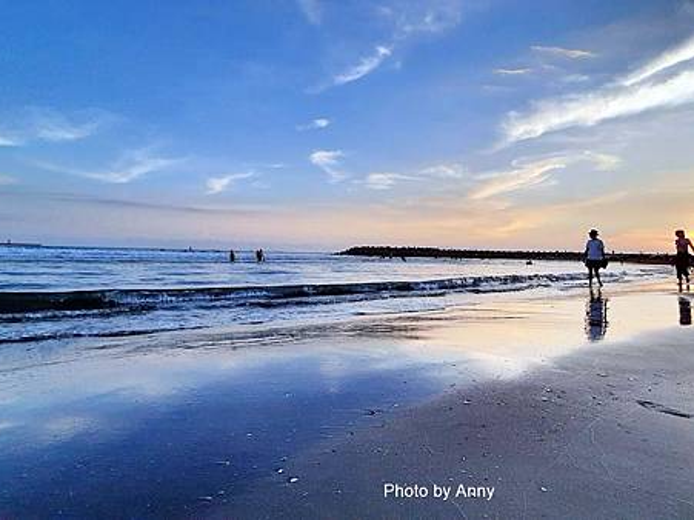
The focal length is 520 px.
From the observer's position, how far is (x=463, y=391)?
4498 millimetres

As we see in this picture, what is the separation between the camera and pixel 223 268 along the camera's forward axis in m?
40.3

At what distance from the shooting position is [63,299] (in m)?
15.0

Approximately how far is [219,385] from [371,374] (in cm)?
149

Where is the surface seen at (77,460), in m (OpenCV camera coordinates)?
(-1.59, 1.19, 3.22)

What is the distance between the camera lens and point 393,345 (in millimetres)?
7127

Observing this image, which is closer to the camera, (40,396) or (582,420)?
(582,420)

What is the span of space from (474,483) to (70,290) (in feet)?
59.3

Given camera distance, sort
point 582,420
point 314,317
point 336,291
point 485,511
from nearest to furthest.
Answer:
1. point 485,511
2. point 582,420
3. point 314,317
4. point 336,291

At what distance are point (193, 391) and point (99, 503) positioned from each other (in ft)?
7.38

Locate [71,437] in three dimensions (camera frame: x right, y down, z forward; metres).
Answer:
(-1.85, 1.21, 3.68)

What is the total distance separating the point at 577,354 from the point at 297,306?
9129mm

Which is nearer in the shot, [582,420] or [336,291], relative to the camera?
[582,420]

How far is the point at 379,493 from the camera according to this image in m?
2.58

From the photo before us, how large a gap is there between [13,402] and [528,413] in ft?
14.1

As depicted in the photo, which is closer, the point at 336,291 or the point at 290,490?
the point at 290,490

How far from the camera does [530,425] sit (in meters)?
3.51

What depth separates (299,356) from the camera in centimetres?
647

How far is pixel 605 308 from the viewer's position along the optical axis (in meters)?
11.7

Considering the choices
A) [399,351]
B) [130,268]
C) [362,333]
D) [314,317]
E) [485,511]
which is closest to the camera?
[485,511]

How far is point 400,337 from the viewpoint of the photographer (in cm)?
785

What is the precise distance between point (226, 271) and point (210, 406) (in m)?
31.2

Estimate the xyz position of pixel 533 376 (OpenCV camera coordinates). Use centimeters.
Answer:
(182, 114, 497)
